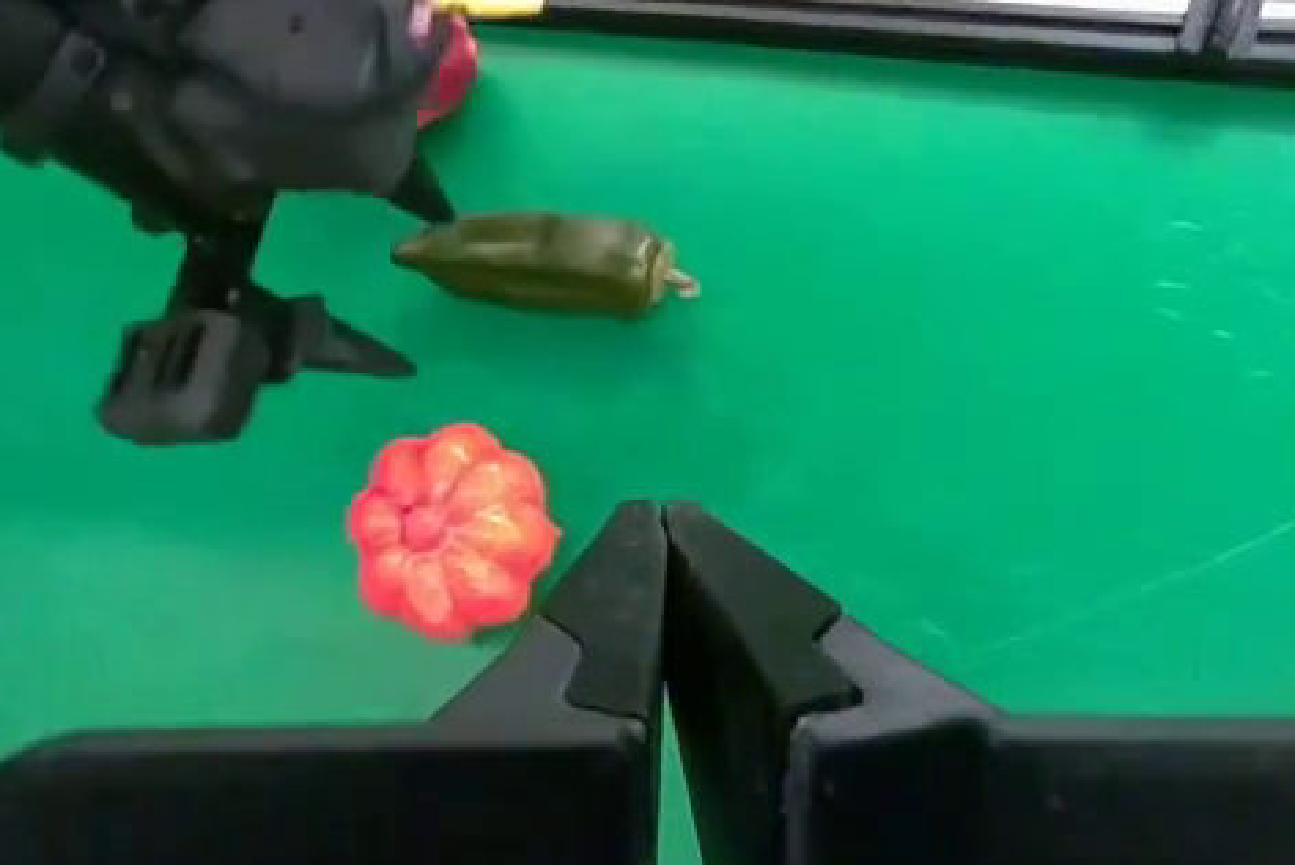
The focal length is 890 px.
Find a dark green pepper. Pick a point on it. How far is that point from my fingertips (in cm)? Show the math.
Where the fingertips would meet: pixel (671, 540), depth ≈ 10.9 cm
Dark green pepper: pixel (536, 262), depth ≈ 38.6 cm
Ahead = object depth − fingertip depth = 38.6 − 10.9 = 27.7 cm
Right of the fingertips ≈ -3.2 cm
Down from the fingertips ≈ -7.3 cm
Straight-line distance = √(ahead² + right² + down²) = √(27.7² + (-3.2)² + (-7.3)²) = 28.8 cm
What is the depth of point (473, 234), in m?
0.40
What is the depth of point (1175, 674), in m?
0.30
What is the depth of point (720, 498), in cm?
36.6
